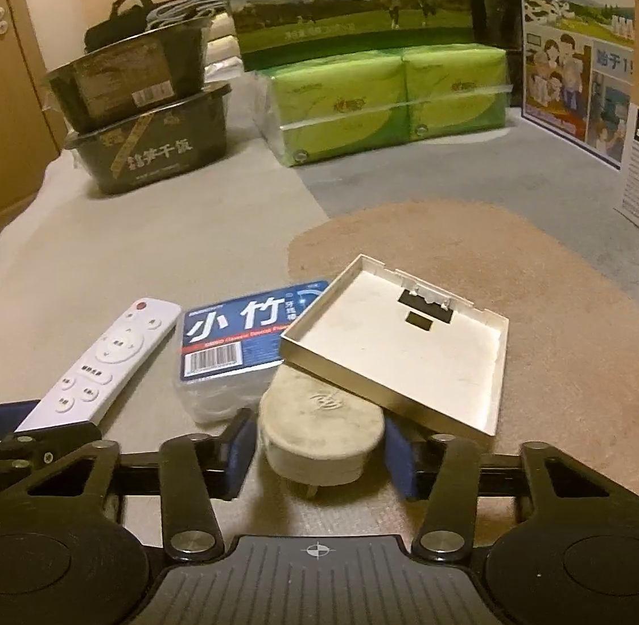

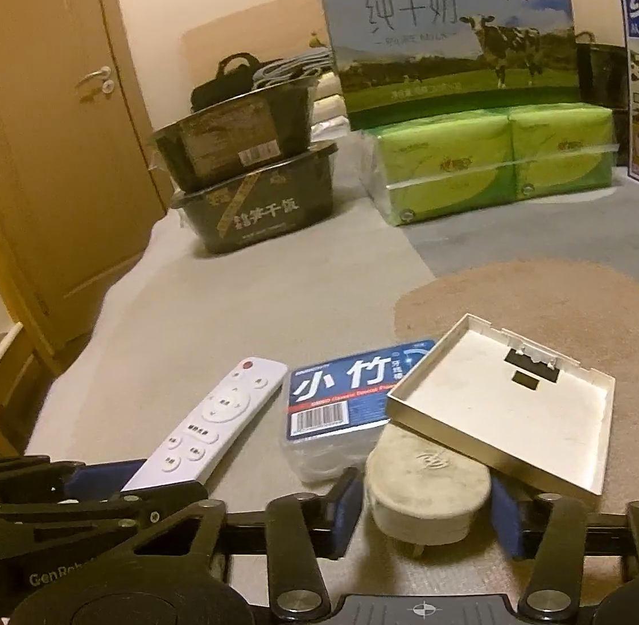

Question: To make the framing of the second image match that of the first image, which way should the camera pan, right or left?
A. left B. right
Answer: B

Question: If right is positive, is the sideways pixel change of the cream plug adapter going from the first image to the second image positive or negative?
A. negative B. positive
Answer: B

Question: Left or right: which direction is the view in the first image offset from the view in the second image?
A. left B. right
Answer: B

